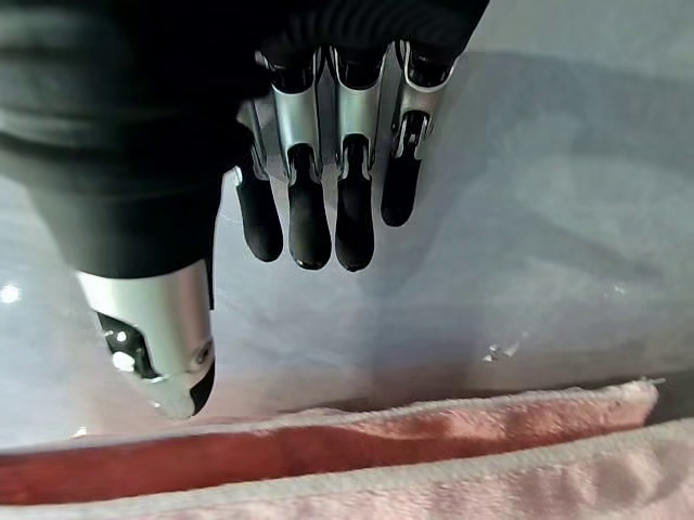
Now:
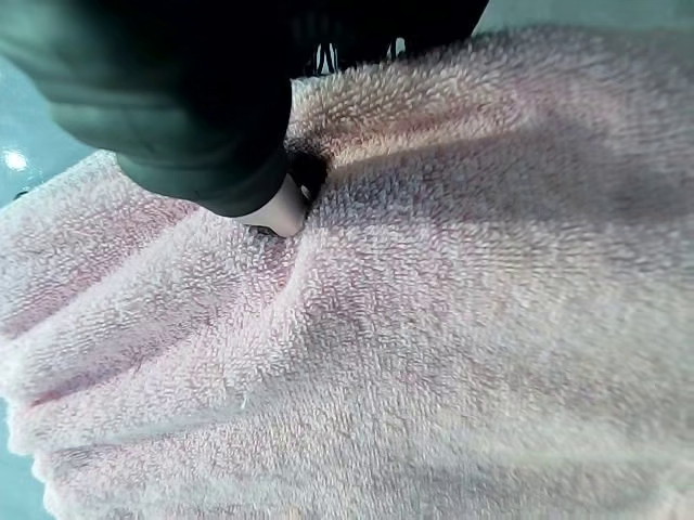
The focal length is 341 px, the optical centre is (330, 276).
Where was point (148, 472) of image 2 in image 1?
out of view
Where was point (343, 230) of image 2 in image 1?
out of view
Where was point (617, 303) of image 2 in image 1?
out of view
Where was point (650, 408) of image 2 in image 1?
out of view
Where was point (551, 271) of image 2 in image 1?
out of view
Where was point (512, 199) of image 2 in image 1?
out of view
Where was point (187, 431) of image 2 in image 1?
out of view
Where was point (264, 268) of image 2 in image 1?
out of view
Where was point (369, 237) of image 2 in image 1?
out of view
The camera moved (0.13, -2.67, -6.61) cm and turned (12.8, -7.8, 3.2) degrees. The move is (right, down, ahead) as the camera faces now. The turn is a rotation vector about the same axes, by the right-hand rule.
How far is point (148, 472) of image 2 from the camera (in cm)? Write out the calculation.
Same point in image 1: out of view, so can't triangulate
Depth by eye ≈ 14.0 cm
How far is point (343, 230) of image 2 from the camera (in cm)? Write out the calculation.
Same point in image 1: out of view, so can't triangulate
Depth by eye ≈ 9.5 cm
